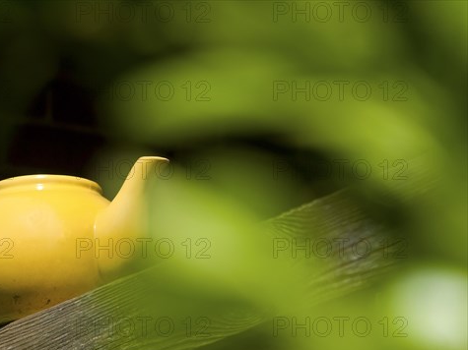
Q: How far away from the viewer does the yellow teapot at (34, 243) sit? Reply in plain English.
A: Seen from the camera, the yellow teapot at (34, 243) lies at a depth of 1.41 m.
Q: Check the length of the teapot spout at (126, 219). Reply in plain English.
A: Measured end to end, the teapot spout at (126, 219) is approximately 0.11 m.
